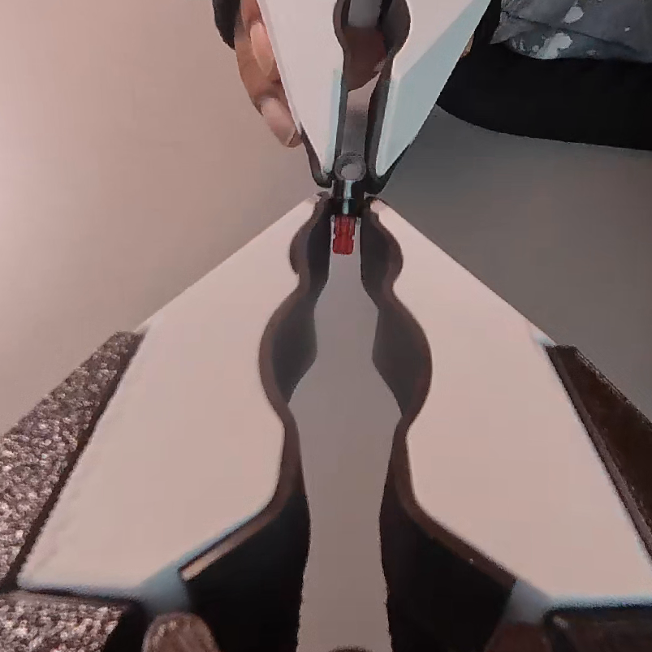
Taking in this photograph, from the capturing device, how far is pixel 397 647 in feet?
0.65

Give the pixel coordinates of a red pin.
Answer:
(343, 234)

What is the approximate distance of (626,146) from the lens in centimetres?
33.9

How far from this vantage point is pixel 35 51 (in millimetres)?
292

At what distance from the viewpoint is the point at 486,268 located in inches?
11.02

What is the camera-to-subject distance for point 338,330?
25.0 centimetres
